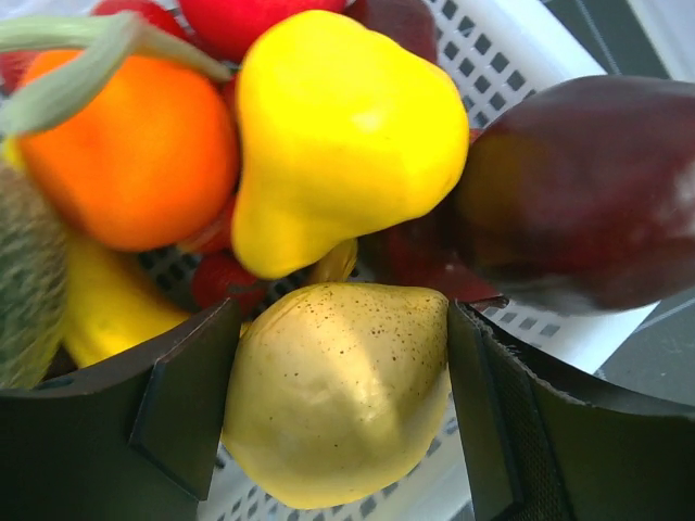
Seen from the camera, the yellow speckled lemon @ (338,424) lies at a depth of 108mm.
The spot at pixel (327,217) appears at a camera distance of 128mm.
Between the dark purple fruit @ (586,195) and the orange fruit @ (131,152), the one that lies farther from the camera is the orange fruit.
